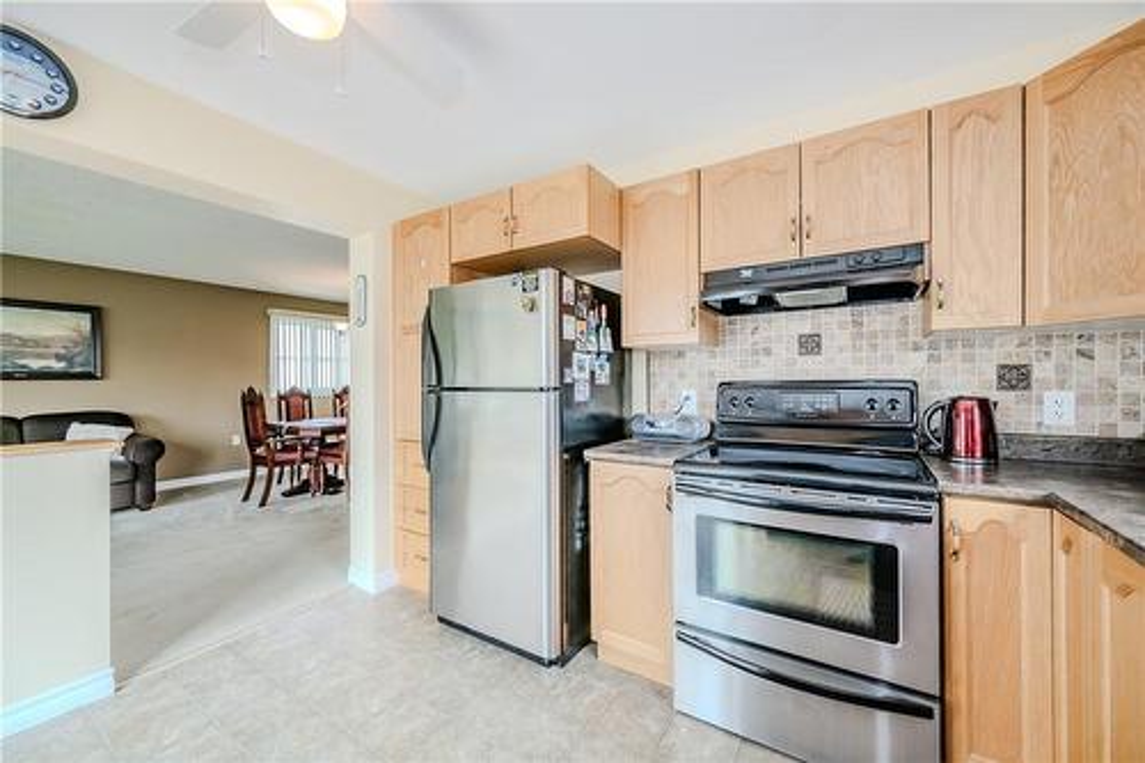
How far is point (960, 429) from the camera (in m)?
1.638
